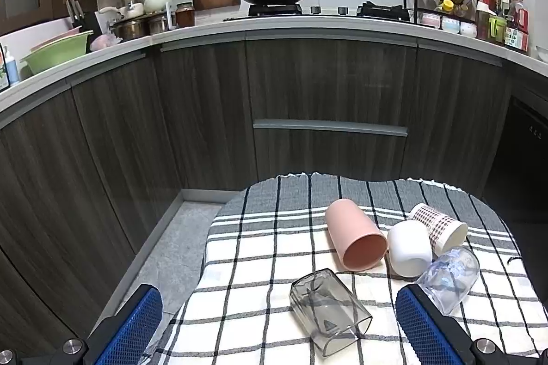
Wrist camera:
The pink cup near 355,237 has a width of 6.8 cm.
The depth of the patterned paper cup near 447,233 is 37.5 cm.
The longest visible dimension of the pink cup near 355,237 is 11.8 cm.
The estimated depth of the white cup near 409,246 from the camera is 36.9 cm.
